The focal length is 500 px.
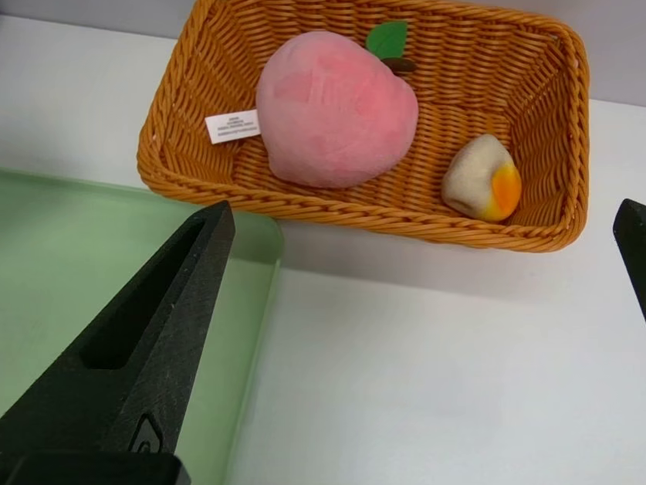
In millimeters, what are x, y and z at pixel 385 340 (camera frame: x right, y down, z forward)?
(47, 73, 372)

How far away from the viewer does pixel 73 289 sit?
1.322 ft

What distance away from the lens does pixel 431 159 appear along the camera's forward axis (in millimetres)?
414

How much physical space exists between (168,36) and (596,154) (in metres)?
0.419

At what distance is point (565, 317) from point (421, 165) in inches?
6.54

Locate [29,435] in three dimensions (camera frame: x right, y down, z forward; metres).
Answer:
(-0.037, 0.024, 0.068)

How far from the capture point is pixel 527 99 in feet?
1.305

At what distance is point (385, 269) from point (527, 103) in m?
0.182

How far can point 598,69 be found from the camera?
41.2cm

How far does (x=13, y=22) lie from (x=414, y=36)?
40.3cm

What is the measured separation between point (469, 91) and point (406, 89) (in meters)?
0.093

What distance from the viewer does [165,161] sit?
349 millimetres

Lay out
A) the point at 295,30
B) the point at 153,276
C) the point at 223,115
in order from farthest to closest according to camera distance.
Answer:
the point at 295,30, the point at 223,115, the point at 153,276

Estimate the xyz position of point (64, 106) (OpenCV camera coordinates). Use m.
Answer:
(-0.233, -0.123, 0.481)

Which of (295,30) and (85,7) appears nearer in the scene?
(295,30)

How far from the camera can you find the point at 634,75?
40.8cm

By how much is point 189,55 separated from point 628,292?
381 mm

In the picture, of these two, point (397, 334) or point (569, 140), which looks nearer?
point (569, 140)

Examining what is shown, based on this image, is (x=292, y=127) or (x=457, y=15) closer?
(x=292, y=127)

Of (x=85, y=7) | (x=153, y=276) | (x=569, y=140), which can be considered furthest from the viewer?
(x=85, y=7)

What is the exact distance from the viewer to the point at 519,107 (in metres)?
0.407

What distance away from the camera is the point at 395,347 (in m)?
0.370

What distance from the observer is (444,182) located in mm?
369
